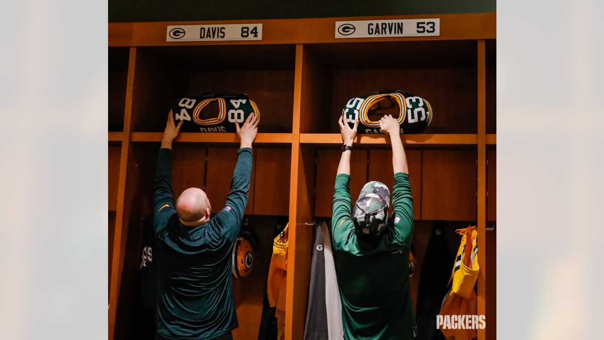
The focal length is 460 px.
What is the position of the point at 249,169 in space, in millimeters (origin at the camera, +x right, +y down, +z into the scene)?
(-294, -4, 2570)

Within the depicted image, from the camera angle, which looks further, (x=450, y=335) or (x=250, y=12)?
(x=250, y=12)

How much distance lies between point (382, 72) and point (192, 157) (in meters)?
1.40

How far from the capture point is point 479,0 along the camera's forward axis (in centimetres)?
313

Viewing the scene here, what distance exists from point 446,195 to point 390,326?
2.83ft

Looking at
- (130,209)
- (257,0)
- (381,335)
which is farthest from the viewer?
(257,0)

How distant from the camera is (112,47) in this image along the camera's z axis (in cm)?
284

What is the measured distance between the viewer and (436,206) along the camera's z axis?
9.11ft

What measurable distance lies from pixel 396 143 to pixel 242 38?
1.07 meters

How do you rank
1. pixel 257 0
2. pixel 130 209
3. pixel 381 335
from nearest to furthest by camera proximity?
1. pixel 381 335
2. pixel 130 209
3. pixel 257 0

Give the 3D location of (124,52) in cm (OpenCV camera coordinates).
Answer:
(-113, -75, 293)

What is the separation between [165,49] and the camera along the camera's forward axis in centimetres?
285

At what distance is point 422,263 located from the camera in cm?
293

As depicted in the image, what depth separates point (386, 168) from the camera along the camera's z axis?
112 inches

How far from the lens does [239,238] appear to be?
2877 millimetres

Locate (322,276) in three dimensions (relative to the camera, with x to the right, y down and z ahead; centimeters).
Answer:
(12, 63, 270)

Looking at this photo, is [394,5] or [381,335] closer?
[381,335]

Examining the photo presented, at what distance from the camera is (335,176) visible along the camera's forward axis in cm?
294

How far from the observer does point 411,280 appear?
9.61ft

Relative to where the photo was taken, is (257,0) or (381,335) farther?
(257,0)

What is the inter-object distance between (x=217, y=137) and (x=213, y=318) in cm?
101

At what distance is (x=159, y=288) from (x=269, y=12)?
2.07m

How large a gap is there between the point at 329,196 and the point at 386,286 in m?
0.75
